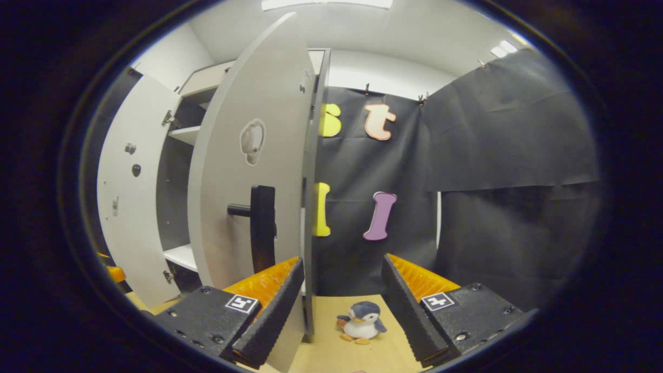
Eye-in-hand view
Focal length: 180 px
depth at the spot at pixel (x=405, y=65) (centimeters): 129
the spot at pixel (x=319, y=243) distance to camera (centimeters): 92
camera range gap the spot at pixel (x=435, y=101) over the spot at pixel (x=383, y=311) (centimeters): 23
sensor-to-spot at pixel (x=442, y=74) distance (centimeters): 131
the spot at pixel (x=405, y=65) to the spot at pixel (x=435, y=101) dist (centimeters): 98
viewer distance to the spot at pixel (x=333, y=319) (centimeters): 56
